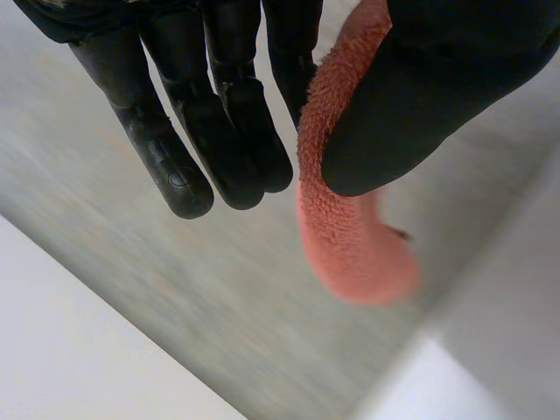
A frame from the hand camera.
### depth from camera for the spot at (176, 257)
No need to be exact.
58 centimetres

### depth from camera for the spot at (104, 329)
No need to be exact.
54 centimetres

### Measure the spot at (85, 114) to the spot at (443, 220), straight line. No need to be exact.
64 centimetres

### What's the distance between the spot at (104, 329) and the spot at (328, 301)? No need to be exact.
36 centimetres

